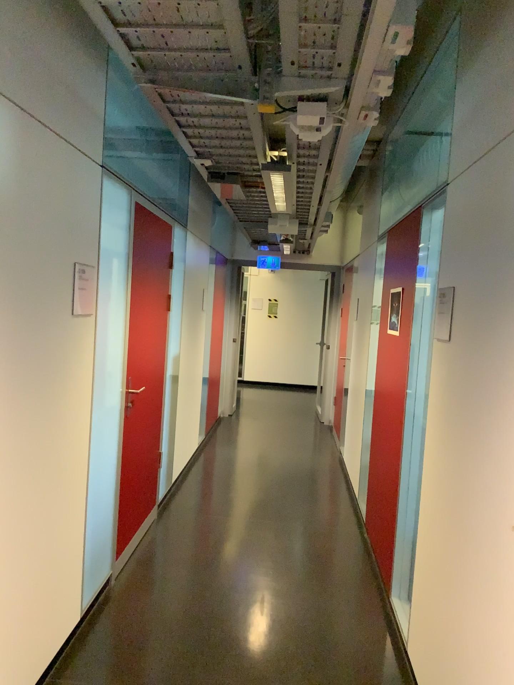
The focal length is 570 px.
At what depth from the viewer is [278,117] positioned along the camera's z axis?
2.19m

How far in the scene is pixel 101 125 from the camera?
2.50 meters

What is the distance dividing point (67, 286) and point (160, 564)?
1.93m

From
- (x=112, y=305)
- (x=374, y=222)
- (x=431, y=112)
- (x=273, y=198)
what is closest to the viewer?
(x=112, y=305)

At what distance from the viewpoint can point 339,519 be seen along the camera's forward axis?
427 centimetres

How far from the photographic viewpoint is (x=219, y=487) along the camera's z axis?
15.8ft

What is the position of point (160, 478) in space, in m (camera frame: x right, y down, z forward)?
(-0.74, 1.12, 4.44)

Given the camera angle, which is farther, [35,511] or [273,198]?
[273,198]

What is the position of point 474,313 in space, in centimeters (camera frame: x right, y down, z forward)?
(73, -7, 192)

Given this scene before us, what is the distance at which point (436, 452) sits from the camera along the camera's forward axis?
2293mm

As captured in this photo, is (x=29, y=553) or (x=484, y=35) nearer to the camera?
(x=484, y=35)

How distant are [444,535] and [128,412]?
1932 millimetres

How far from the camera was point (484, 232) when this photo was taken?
1.90 meters

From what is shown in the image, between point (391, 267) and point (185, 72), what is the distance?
235 centimetres

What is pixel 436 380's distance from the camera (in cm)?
231

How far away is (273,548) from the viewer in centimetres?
368

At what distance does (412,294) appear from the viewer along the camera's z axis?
3.21 meters

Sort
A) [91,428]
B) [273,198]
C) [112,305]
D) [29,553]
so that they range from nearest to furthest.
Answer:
[29,553], [91,428], [112,305], [273,198]

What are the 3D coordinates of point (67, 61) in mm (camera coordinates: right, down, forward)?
(-685, -991, 2064)

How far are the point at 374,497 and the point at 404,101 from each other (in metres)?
2.80

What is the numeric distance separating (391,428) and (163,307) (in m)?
1.57

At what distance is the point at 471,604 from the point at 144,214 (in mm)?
2493

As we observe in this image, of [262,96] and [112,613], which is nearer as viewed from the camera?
[262,96]
